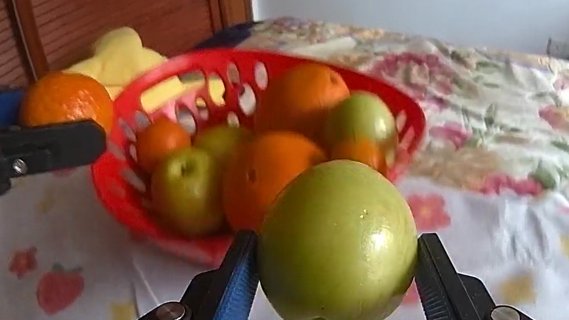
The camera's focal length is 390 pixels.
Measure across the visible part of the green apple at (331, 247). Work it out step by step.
Real span ≈ 4.3 cm
Edge pixels: (258, 247), (417, 247)
Span in the image = 417 - 258 = 159 px
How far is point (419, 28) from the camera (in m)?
2.029
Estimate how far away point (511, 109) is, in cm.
93.9
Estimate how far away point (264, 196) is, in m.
0.211
